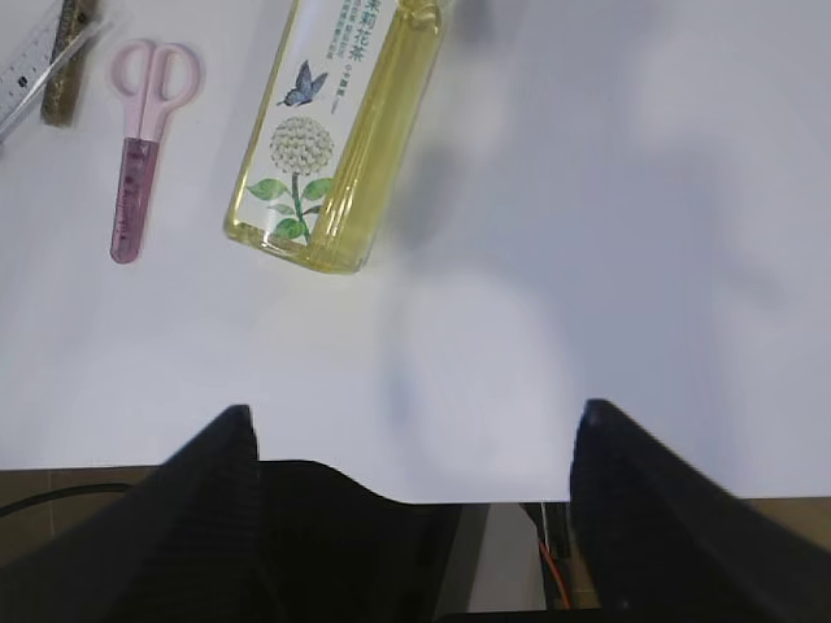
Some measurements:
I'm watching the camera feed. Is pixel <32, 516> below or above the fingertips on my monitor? Below.
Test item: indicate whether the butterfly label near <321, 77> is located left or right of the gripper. Left.
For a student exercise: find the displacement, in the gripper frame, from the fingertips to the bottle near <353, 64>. 21 millimeters left, then 48 millimeters up, then 185 millimeters forward.
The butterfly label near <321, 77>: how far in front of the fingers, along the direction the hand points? 185 millimeters.
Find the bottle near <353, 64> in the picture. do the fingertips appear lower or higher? Lower.
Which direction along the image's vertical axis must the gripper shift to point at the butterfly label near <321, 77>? Up.
